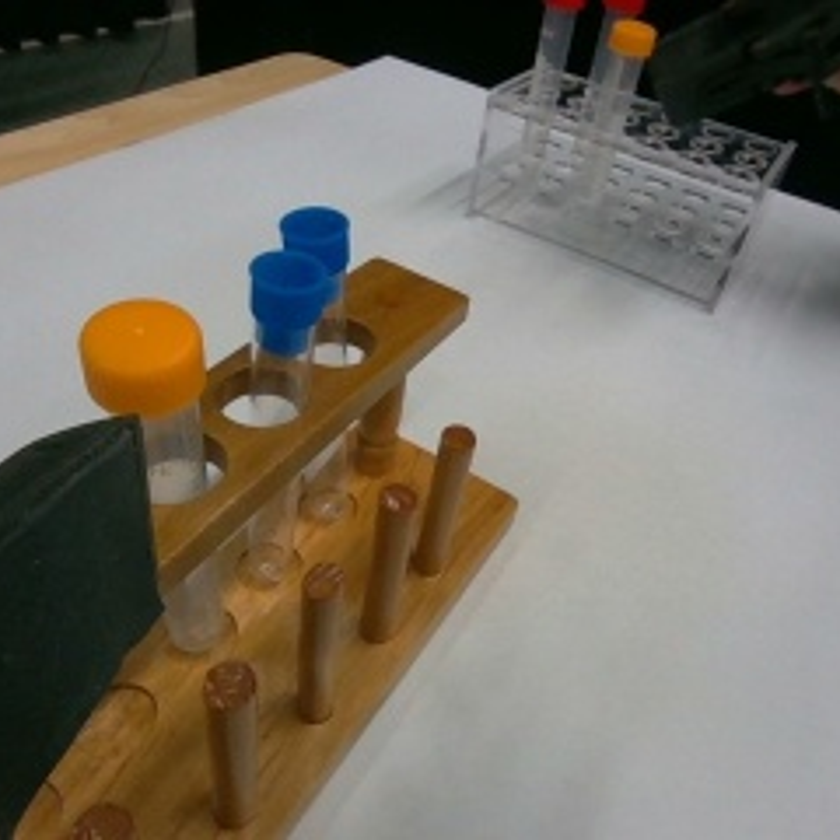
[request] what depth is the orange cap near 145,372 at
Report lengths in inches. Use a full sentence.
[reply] Measured from the camera, the orange cap near 145,372 is 5.1 inches away.
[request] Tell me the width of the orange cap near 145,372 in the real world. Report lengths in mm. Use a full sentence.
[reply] The breadth of the orange cap near 145,372 is about 19 millimetres.
